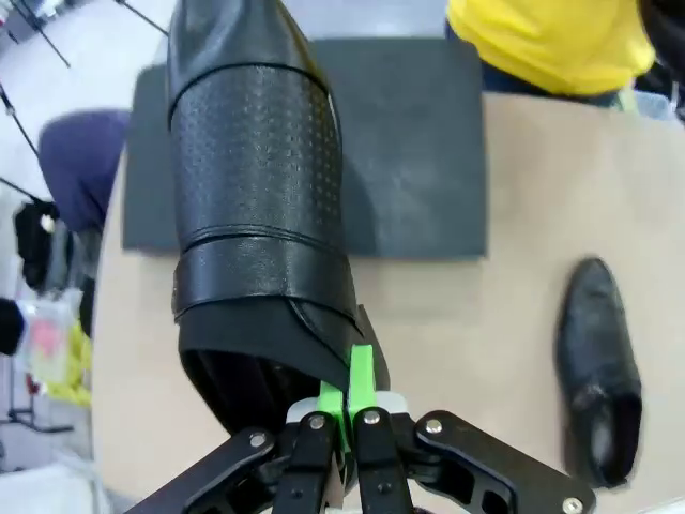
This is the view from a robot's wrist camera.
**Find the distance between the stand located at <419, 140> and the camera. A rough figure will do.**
401 millimeters.

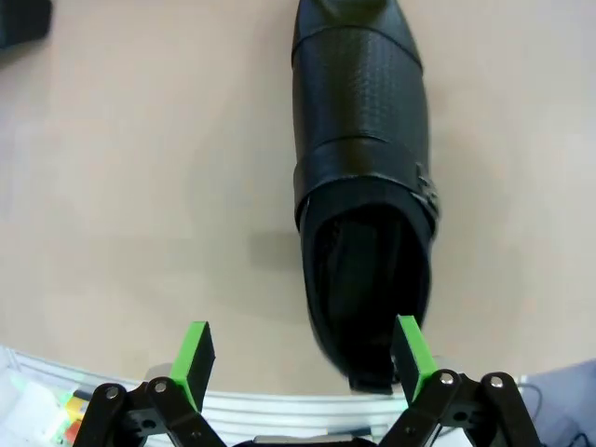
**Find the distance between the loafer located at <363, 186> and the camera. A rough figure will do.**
143 millimeters.

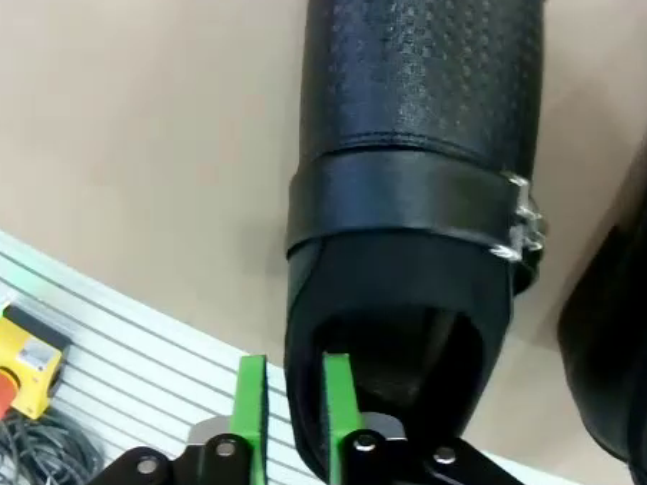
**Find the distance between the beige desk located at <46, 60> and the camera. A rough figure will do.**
209 millimeters.

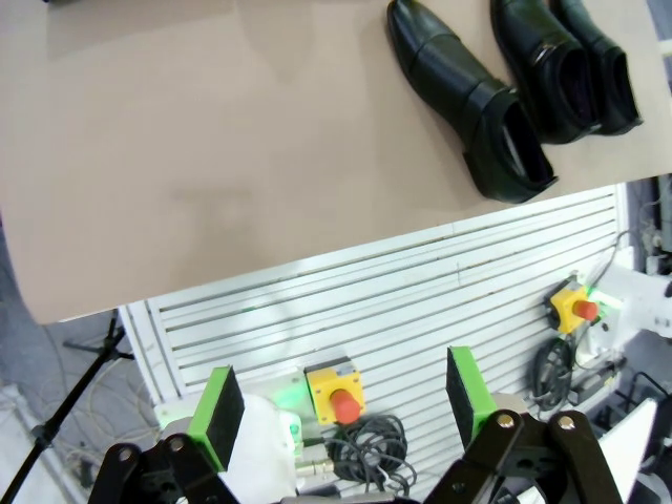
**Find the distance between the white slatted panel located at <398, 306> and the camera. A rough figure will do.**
601 millimeters.

